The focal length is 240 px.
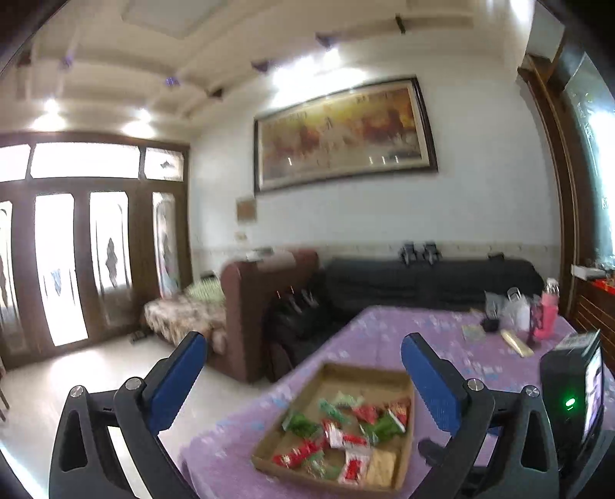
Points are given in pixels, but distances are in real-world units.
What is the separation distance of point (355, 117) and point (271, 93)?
1211 mm

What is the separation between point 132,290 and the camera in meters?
2.41

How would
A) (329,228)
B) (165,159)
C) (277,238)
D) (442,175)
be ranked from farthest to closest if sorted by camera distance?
(165,159)
(277,238)
(329,228)
(442,175)

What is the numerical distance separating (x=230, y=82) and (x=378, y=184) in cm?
207.0

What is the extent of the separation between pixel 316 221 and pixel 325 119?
104.5 cm

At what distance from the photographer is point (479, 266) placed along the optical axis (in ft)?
4.54

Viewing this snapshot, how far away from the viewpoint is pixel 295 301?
1.66 m

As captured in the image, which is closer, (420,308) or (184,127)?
(420,308)

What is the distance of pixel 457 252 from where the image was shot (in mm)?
1593

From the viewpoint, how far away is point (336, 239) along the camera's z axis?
7.022 feet

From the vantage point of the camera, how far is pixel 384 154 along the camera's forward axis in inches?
70.55

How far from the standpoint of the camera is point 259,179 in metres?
2.50

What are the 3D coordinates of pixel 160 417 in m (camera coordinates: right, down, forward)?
(-0.052, 0.056, 0.061)

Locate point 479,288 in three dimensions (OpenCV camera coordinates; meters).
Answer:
(1.236, 0.164, 1.322)

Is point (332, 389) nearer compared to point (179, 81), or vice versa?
point (332, 389)

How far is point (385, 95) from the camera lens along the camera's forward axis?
1.68 m

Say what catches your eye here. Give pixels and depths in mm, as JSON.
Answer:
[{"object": "packets", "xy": [344, 437], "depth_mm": 270}]

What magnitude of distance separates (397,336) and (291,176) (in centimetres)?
202.1
